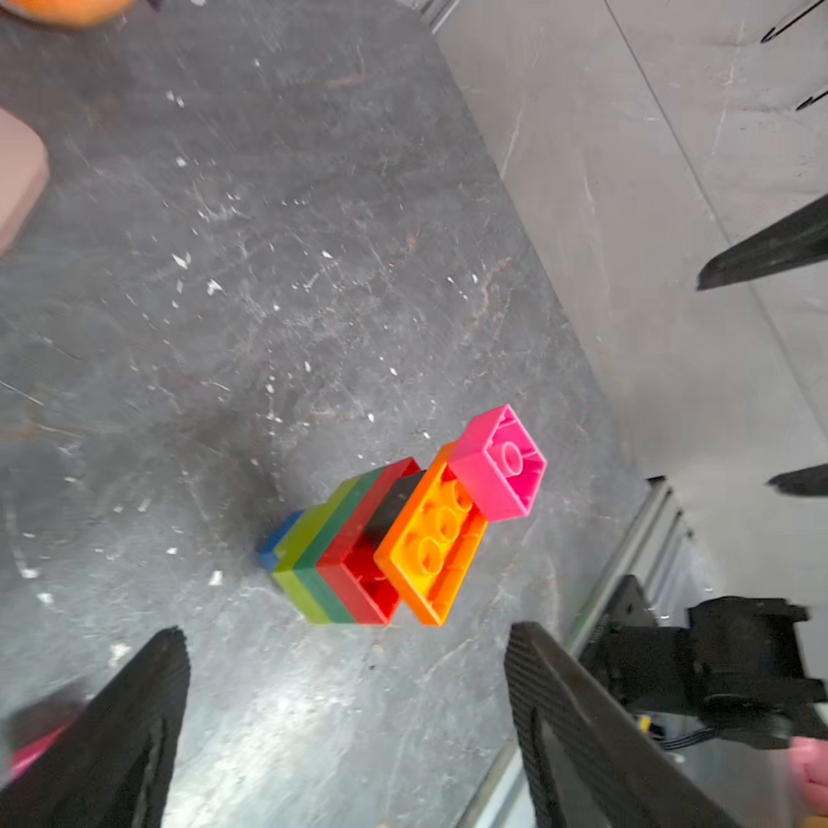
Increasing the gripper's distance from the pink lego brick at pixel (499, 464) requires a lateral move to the left.
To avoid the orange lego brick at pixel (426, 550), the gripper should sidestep left.
